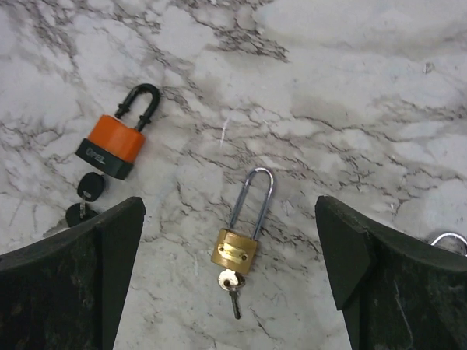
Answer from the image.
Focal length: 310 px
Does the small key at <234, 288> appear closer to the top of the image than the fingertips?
No.

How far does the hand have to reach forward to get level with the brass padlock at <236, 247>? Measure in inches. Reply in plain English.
Along where the gripper points, the separation between its tips and the brass padlock at <236, 247> is 0.6 in.

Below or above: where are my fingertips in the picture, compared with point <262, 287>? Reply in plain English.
The fingertips appear above point <262, 287> in the picture.

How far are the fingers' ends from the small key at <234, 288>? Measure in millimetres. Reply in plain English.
The distance separating the small key at <234, 288> from the fingertips is 106 mm.

